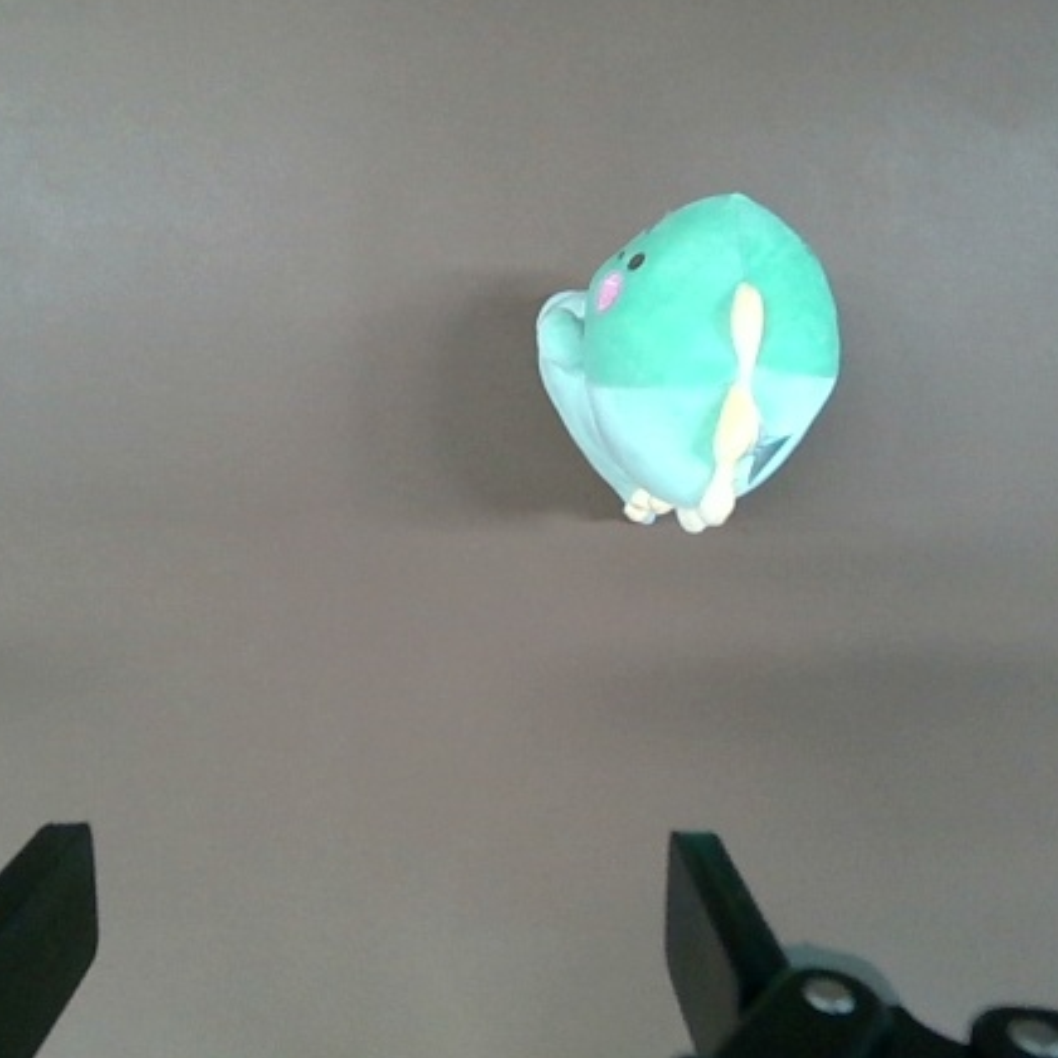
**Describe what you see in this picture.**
A rounded green and pale blue stuffed toy sits on a plain greyish-brown surface, with the dark jaws of a gripper showing at the bottom edge.

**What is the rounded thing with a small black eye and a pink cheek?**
A stuffed toy

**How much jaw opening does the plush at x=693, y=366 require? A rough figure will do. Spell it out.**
eleven centimetres

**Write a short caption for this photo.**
A gripper faces a soft toy on a bare surface.

